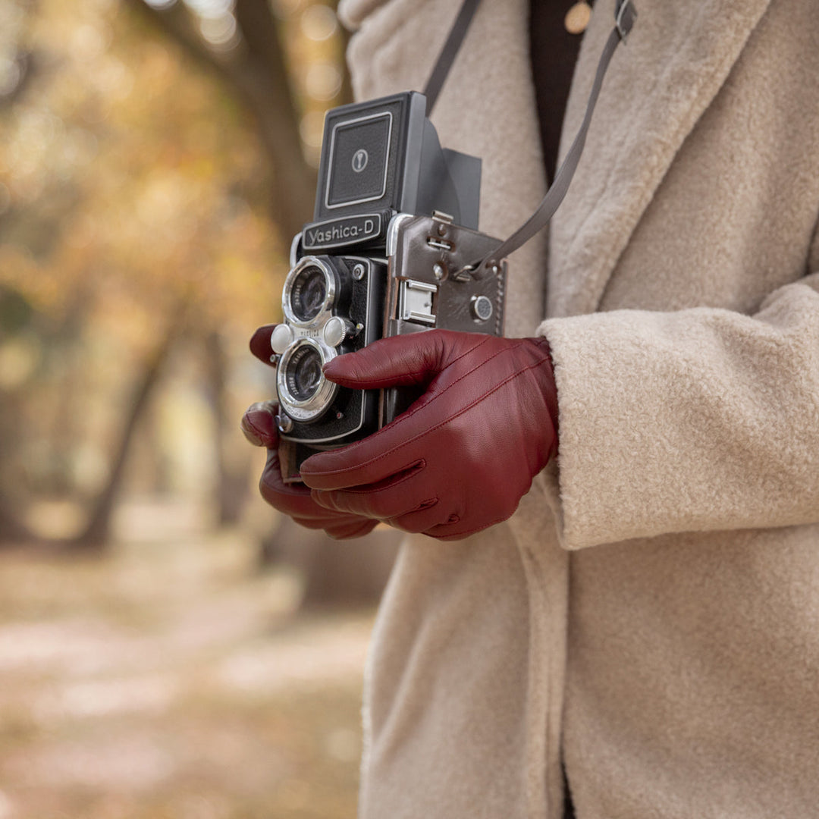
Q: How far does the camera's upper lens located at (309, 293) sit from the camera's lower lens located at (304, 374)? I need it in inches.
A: about 1.6 in
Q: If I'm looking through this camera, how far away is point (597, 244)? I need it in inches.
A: about 26.3 in
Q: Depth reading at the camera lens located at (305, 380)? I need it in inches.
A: about 25.2 in
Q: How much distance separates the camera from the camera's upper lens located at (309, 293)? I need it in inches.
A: about 25.3 in
